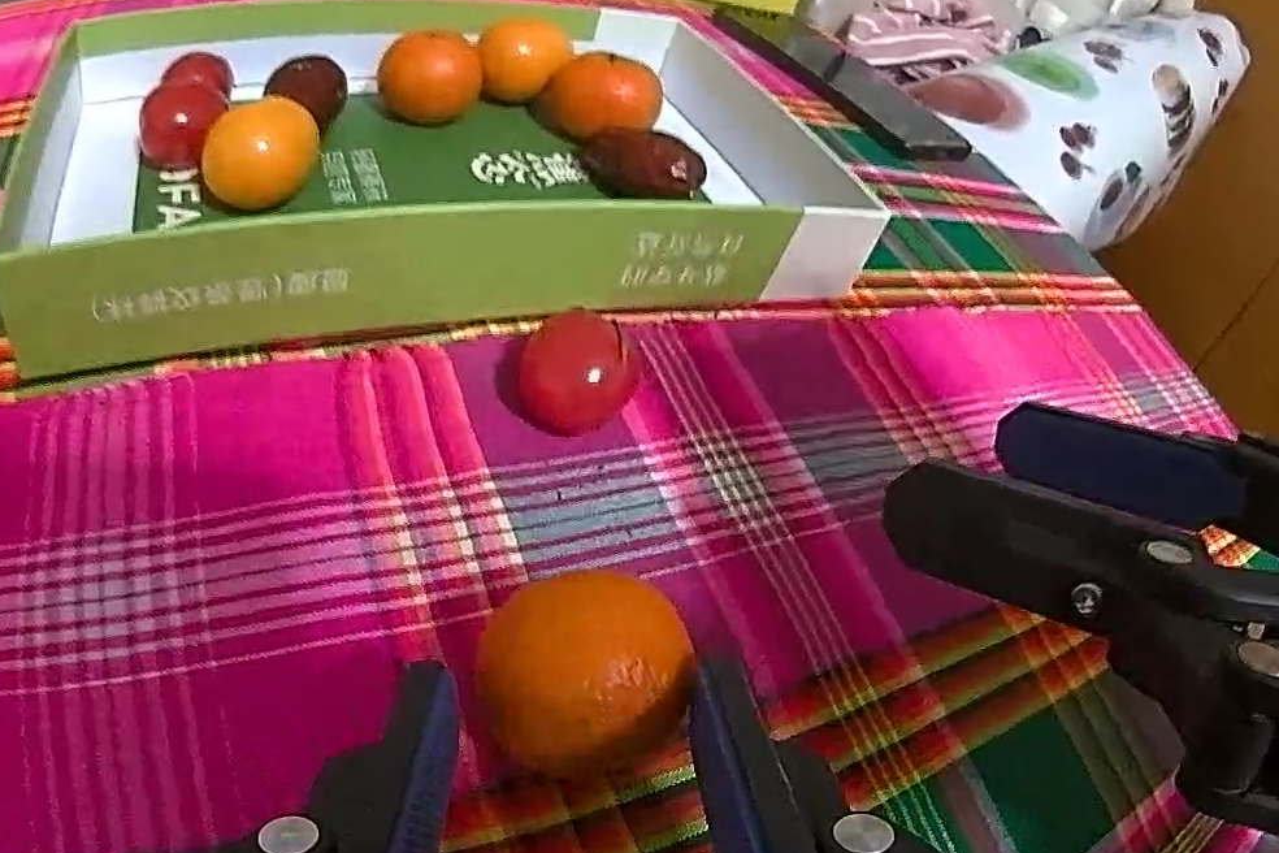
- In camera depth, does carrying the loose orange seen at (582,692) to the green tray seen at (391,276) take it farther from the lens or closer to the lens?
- farther
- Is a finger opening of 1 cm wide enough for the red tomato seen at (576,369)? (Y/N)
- N
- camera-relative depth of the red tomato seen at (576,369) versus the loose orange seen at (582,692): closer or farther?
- farther
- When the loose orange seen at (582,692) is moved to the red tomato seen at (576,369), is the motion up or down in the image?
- up
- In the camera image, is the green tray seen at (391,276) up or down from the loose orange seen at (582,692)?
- up
